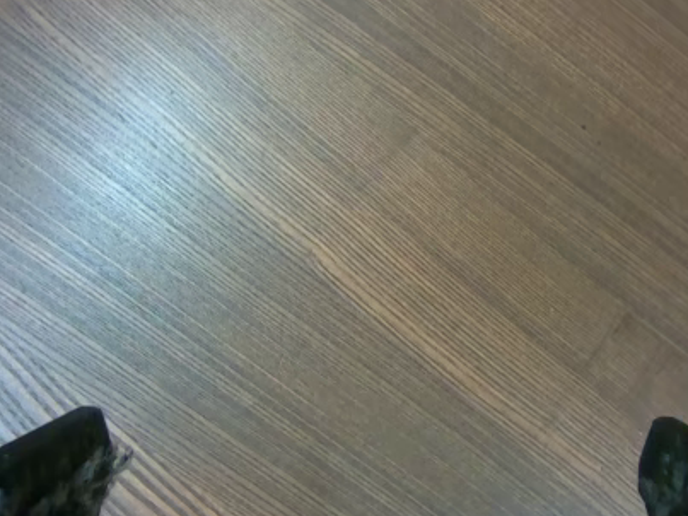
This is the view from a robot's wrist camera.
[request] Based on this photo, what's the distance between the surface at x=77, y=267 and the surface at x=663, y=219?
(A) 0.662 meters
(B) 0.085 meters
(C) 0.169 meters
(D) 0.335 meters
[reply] D
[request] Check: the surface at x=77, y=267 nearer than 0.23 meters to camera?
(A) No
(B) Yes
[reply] A
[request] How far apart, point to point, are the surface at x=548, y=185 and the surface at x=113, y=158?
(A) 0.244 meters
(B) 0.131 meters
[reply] A
